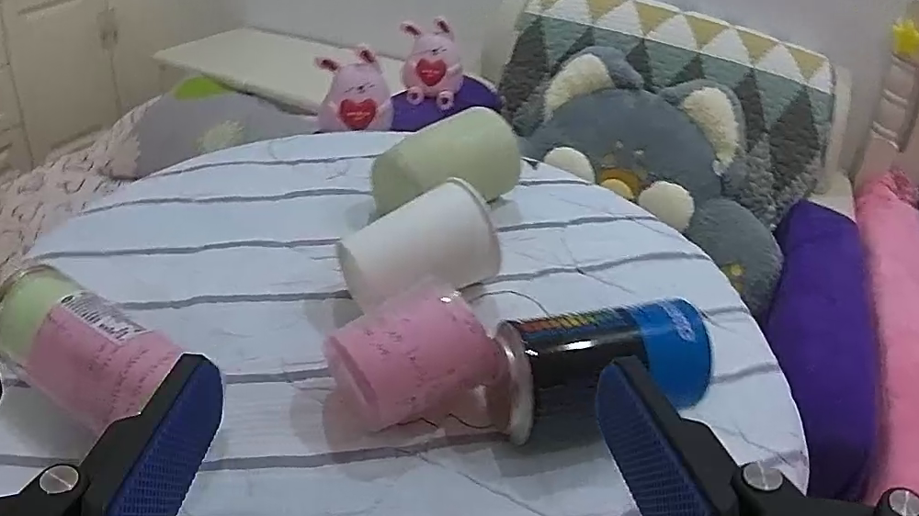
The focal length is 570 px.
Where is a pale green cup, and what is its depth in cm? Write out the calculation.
Location: (446, 159)
Edges: (371, 169), (519, 150)
Apparent span = sqrt((519 - 371)**2 + (169 - 150)**2) = 149 px
Real span ~ 12.0 cm
Depth = focal length * real span / apparent span = 570 * 12.0 / 149 = 45.9 cm
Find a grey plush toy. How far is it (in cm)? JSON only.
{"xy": [657, 148], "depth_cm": 88.3}
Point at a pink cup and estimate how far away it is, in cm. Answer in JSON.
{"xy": [409, 364], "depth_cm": 26.7}
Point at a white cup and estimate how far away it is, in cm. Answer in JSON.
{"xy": [423, 244], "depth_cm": 34.6}
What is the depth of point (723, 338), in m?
0.349
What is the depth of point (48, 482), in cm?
7.0
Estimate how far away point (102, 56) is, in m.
1.814
